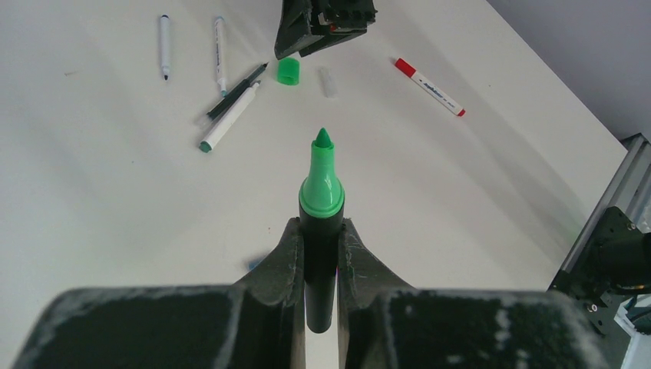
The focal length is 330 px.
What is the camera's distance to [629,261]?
41.0cm

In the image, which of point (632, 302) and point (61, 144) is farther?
point (632, 302)

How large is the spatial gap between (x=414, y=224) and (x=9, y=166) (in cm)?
39.7

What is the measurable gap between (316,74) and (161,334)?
1.385 feet

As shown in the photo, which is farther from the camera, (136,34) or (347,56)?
(347,56)

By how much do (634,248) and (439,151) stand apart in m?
0.266

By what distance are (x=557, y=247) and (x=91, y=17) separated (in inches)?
25.15

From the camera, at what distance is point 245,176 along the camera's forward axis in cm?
34.6

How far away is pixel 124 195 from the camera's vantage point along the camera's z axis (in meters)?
0.303

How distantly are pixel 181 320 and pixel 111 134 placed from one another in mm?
353

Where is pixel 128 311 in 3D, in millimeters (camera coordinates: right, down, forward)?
(-20, 13, 33)

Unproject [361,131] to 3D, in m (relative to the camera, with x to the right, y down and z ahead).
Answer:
(0.042, -0.067, 0.412)

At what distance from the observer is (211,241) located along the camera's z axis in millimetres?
313

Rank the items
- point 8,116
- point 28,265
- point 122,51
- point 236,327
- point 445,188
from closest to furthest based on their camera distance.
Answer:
point 236,327 → point 28,265 → point 8,116 → point 122,51 → point 445,188

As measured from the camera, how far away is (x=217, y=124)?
34.9 cm

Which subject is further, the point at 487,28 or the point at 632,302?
the point at 487,28

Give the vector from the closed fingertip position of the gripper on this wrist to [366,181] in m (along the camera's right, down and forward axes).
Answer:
(0.048, -0.022, 0.240)

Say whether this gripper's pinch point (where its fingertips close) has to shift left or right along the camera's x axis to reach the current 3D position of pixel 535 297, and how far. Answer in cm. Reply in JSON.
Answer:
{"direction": "right", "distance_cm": 2.3}

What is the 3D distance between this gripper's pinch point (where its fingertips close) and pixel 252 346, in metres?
0.117

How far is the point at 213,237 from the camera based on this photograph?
1.033ft

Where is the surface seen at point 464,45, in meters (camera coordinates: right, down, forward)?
(0.226, -0.231, 0.541)

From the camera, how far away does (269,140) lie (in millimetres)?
369

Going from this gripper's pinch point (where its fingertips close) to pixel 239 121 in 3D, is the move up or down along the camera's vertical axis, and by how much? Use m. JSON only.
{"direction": "up", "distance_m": 0.089}

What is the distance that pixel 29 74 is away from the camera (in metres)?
0.315

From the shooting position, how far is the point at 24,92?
30.8 centimetres

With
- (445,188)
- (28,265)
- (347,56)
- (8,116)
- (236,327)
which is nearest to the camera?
(236,327)

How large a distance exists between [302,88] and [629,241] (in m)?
0.459
